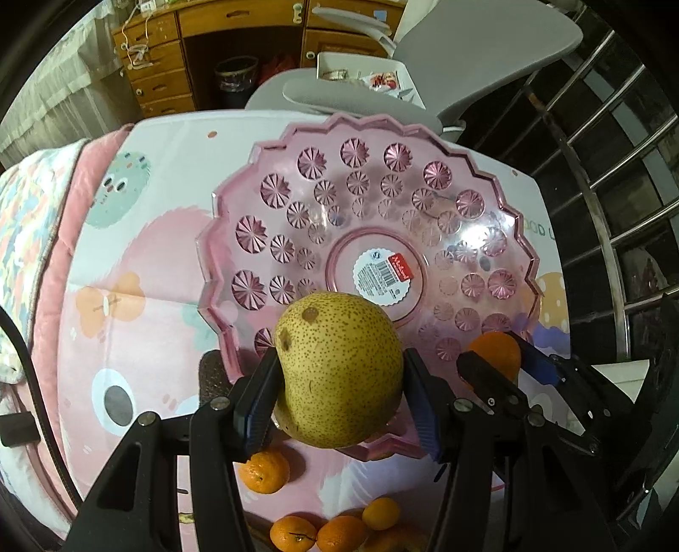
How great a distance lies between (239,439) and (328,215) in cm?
20.2

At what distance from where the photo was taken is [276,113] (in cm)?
27.7

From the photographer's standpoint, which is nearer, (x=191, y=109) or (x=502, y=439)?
(x=502, y=439)

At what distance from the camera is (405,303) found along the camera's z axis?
0.232 m

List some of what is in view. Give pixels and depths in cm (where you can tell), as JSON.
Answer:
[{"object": "dark fruit", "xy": [211, 378], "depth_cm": 15.4}, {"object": "metal railing", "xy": [618, 167]}, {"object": "speckled yellow pear", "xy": [340, 365], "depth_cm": 8.7}, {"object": "pink plastic fruit plate", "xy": [501, 200], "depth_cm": 20.5}, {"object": "grey chair", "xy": [425, 64]}]

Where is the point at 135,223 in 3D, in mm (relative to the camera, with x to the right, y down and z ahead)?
(-219, -70, 214)

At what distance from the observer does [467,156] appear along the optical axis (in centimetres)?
20.9

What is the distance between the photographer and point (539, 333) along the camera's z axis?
9.89 inches

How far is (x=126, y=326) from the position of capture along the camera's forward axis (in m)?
0.188

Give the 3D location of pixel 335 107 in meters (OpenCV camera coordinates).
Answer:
(-0.003, -0.225, 0.269)

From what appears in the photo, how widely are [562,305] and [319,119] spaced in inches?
16.45

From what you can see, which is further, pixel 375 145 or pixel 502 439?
pixel 375 145

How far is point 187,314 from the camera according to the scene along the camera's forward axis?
20.2 centimetres

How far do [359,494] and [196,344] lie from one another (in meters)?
0.197

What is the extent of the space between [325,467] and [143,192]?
1.117 ft

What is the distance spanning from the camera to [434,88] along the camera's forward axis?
391 mm

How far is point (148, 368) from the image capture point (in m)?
0.183
